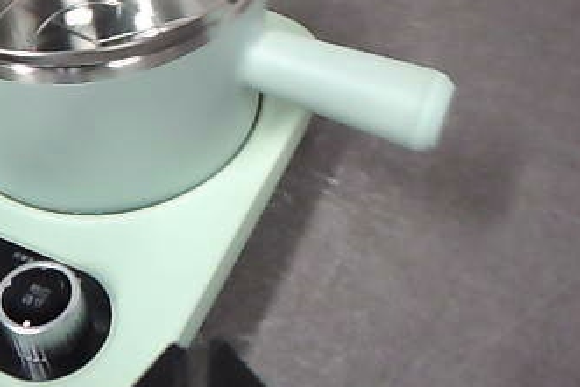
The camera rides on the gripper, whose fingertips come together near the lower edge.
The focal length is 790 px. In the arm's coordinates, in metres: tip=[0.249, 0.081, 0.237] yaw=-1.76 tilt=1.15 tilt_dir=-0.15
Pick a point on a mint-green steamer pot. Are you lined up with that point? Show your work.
Mint-green steamer pot: at (90, 111)
Going straight down, the gripper lands: below the image
Error right in the image ≈ -0.046 m
Error up in the image ≈ 0.161 m
Image right, in the arm's axes = (cos(yaw), sin(yaw)) = (cos(-1.76), sin(-1.76)) = (-0.188, -0.982)
Image up, in the arm's axes = (-sin(yaw), cos(yaw)) = (0.982, -0.188)
Move = error right × image right + error up × image up = -0.046 × (-0.188, -0.982) + 0.161 × (0.982, -0.188) = (0.167, 0.015) m
Goal = tip + move = (0.249, 0.081) + (0.167, 0.015) = (0.416, 0.096) m
Distance to move = √(0.167² + 0.015²) = 0.168 m
Lined up (within 0.02 m)? 0.168 ≥ 0.02, so no
